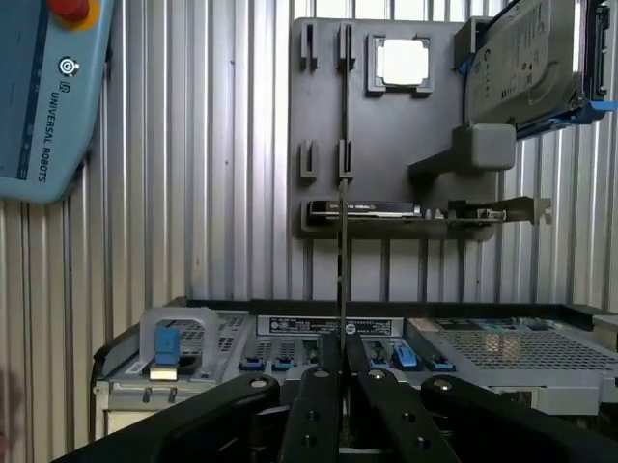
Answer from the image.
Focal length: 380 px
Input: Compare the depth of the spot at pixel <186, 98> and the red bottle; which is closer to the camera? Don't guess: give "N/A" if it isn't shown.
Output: N/A
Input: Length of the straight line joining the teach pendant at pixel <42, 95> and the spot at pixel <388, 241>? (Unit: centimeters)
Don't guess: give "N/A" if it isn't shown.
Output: 34.6
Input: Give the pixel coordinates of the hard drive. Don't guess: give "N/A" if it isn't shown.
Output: <526, 63>
